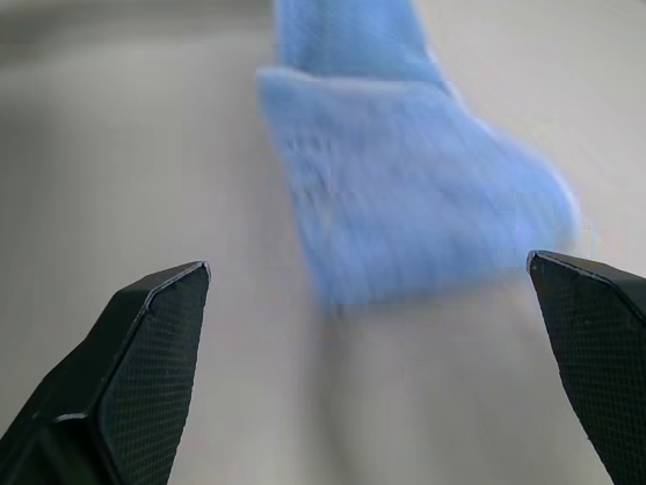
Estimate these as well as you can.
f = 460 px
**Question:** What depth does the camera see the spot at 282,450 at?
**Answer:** I'd estimate 13.2 centimetres.

